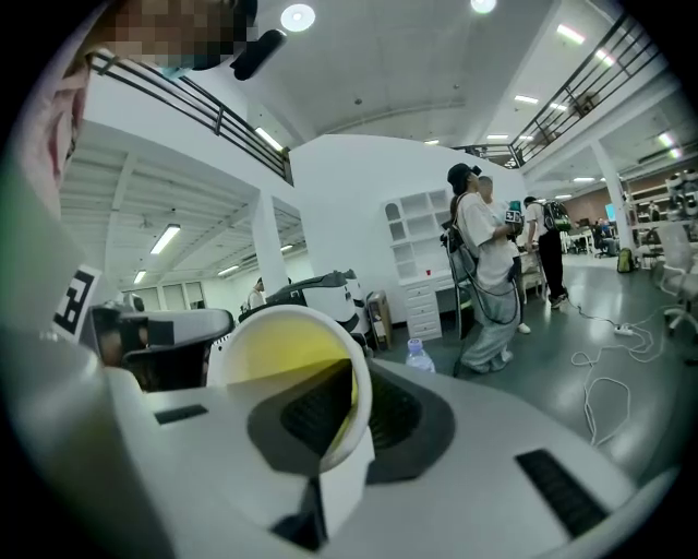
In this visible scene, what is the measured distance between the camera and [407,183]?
2.21 m

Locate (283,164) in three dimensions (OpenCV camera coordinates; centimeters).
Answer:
(-140.1, -218.1, 263.7)

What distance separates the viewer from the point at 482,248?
87.7 cm

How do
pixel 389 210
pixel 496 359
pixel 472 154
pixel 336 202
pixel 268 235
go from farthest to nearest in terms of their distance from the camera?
pixel 472 154, pixel 336 202, pixel 389 210, pixel 268 235, pixel 496 359

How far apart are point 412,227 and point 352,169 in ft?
4.41

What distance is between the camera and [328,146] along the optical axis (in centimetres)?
239.7

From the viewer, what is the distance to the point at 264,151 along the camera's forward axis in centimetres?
214.0

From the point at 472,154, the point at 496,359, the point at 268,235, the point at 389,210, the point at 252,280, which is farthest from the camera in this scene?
the point at 252,280

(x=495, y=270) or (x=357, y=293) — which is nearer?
(x=495, y=270)

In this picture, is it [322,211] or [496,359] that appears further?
[322,211]

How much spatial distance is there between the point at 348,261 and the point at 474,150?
4.77m

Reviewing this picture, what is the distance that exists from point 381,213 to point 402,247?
562 mm

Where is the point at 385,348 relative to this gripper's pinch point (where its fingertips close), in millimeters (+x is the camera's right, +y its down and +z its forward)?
(359, 794, 1755)

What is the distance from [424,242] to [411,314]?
1.01 metres

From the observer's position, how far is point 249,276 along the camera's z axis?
4856 millimetres

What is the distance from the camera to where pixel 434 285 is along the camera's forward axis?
177.2 cm

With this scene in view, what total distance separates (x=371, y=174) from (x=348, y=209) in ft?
2.18

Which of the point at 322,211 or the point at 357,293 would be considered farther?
the point at 322,211

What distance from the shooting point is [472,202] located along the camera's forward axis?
32.99 inches

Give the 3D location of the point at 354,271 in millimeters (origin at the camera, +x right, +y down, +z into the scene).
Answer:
(-15, -101, 2482)

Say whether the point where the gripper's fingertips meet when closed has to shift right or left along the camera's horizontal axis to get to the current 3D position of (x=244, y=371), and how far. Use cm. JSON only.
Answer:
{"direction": "left", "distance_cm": 8.7}

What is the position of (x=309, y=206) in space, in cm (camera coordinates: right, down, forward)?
(-77.8, -118.1, 255.2)

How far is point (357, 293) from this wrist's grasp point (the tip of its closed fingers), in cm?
192.9

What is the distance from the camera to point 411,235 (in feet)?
7.09

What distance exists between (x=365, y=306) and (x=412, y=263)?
86.8cm

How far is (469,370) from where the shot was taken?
44.81 inches

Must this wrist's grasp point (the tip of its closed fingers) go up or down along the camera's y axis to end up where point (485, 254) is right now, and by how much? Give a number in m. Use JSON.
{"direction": "up", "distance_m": 0.198}
